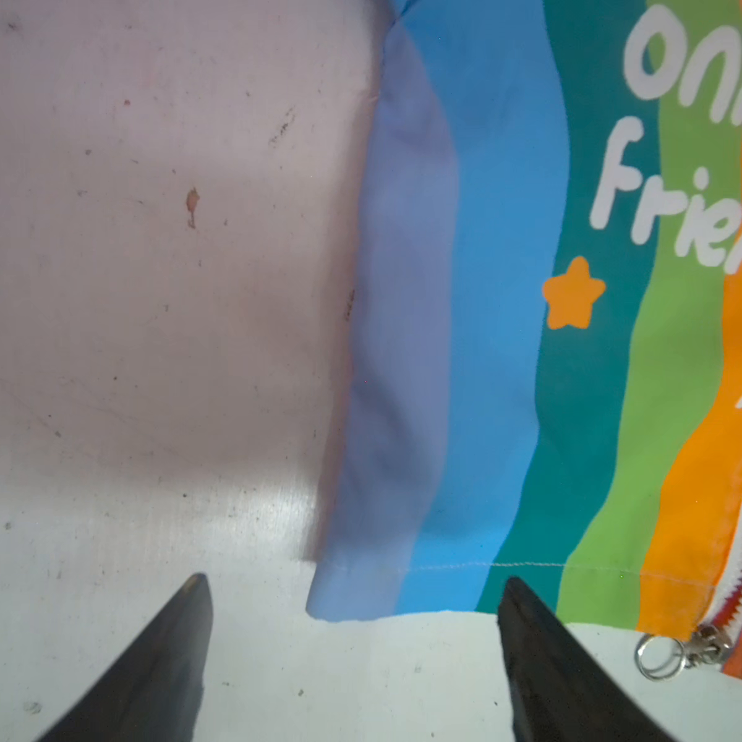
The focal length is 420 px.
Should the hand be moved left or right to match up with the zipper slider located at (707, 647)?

Right, I think.

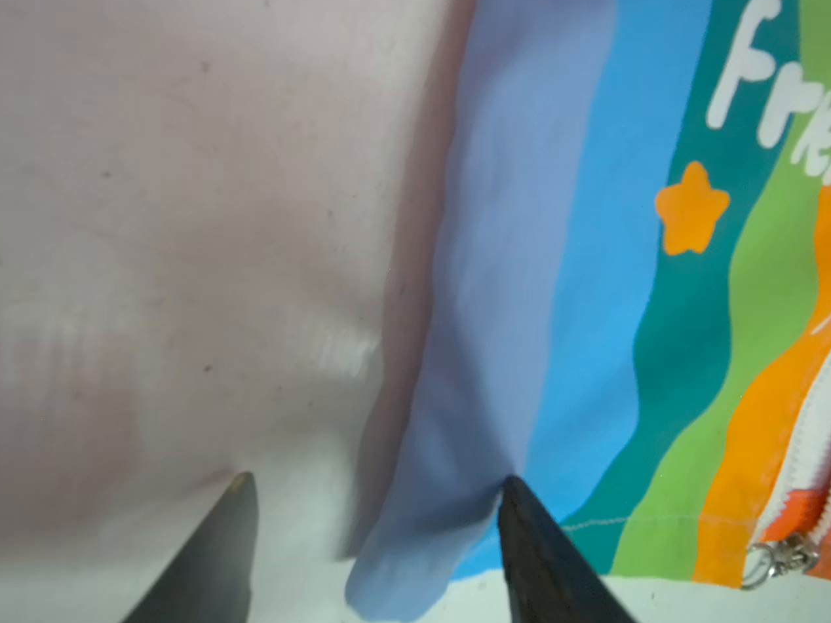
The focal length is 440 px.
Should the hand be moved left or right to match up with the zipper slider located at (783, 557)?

Right, I think.

